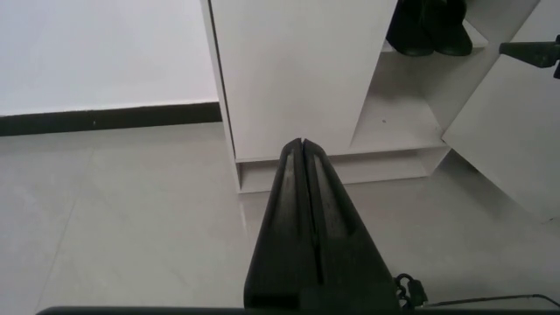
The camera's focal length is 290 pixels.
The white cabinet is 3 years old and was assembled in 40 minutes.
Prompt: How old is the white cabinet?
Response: 3 years

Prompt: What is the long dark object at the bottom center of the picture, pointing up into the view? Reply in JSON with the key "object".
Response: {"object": "gripper"}

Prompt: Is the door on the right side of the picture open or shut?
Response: It is open.

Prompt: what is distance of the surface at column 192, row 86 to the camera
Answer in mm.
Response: 722 mm

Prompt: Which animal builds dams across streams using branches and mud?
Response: A beaver

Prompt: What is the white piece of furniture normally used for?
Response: It is normally used for storing things.

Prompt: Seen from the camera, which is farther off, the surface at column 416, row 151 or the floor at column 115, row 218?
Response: the surface at column 416, row 151

